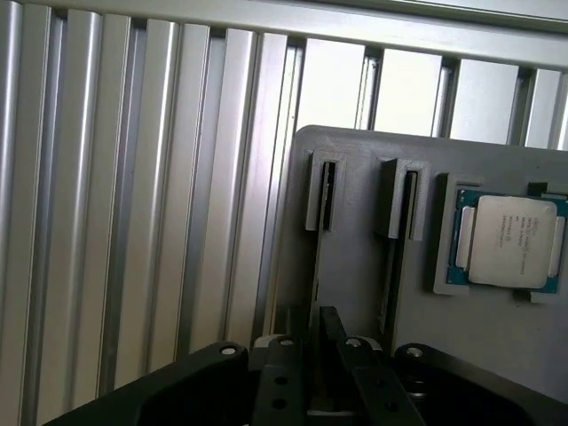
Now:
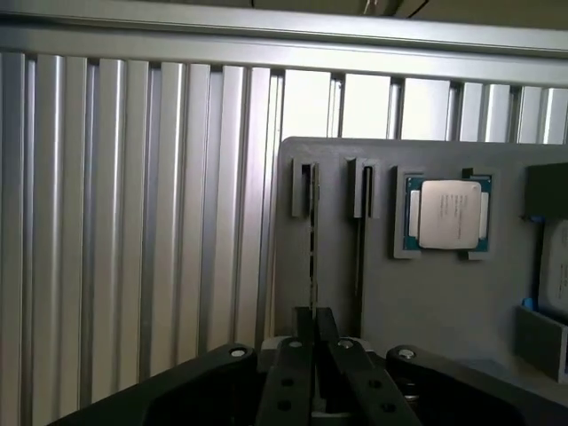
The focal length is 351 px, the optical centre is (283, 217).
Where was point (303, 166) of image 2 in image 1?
[325, 164]
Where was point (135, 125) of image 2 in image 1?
[109, 97]
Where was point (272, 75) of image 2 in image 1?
[288, 45]
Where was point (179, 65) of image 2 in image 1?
[170, 24]
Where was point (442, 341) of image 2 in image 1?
hidden
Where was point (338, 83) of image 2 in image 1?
[372, 62]
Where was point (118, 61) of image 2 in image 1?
[92, 14]
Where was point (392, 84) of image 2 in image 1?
[442, 67]
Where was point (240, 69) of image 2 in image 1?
[249, 34]
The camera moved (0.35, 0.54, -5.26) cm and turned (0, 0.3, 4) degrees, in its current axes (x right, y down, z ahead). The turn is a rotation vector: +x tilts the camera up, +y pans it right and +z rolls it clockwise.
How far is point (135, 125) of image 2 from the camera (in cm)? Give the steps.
Match in image 1: (109, 97)
Lens distortion: small
Without the rotation = (109, 97) rotated by (0, -0.3, -4) degrees = (99, 109)
Disparity in x = 99 - 135 = -36 px
Pixels from centre = 99 - 283 = -184 px
Depth = (focal length * move right - pixels from centre * move ahead) / disparity = (351 * 0.35 - (-184) * (-5.26)) / (-36) = (122.85 - 967.84) / (-36) = -844.99 / (-36) = 23.5 cm
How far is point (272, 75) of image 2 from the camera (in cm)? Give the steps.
Match in image 1: (288, 45)
Lens distortion: small
Without the rotation = (288, 45) rotated by (0, -0.3, -4) degrees = (274, 45)
Disparity in y = 45 - 75 = -30 px
Pixels from centre = 45 - 217 = -172 px
Depth = (focal length * move down - pixels from centre * move ahead) / disparity = (351 * 0.54 - (-172) * (-5.26)) / (-30) = (189.54 - 904.72) / (-30) = -715.18 / (-30) = 23.8 cm
